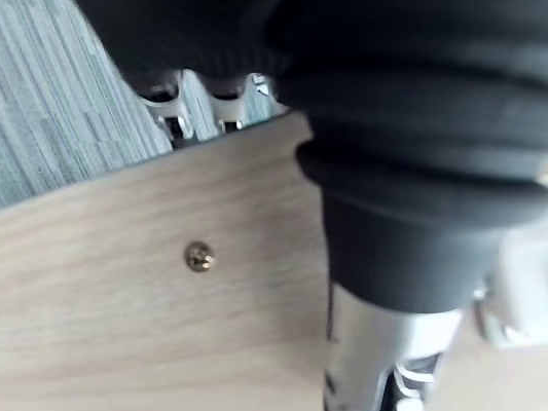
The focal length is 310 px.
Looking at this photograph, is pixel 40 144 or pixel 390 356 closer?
pixel 390 356

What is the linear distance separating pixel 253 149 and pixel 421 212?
42 millimetres

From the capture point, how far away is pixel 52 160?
0.83 m

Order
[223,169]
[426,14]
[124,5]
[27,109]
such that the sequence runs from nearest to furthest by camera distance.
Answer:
[426,14], [124,5], [223,169], [27,109]

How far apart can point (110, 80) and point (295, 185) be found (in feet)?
2.99

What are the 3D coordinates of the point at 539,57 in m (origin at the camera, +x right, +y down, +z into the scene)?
(0.031, -0.017, 0.037)

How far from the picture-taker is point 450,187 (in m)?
0.04

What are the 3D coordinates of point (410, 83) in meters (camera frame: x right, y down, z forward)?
(0.016, -0.014, 0.036)

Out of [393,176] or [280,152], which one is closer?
[393,176]

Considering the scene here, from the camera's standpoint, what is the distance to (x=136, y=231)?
10.3 centimetres

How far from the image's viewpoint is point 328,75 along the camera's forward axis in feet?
0.14

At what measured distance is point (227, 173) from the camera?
8.0 centimetres

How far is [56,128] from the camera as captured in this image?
2.710 feet

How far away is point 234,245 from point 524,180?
63 mm

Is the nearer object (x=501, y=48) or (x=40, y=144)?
(x=501, y=48)

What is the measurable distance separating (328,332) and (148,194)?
8.3 centimetres

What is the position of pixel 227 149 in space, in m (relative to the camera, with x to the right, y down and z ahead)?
(-0.011, -0.013, 0.076)

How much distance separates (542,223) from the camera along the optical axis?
60 millimetres

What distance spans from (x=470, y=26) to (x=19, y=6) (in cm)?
106.5

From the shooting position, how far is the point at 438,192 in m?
0.04

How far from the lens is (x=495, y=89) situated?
36 millimetres

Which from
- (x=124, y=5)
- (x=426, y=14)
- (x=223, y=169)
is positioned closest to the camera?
(x=426, y=14)

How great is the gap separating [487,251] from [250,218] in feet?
0.18
